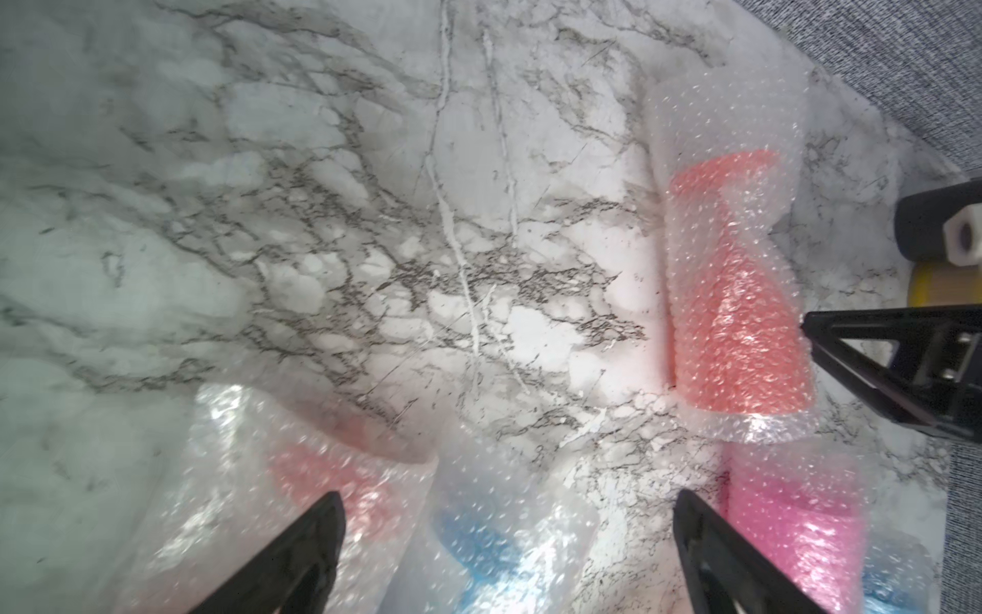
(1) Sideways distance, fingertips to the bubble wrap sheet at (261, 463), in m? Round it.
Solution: 0.10 m to the left.
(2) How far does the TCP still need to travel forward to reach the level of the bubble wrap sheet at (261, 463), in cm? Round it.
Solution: About 4 cm.
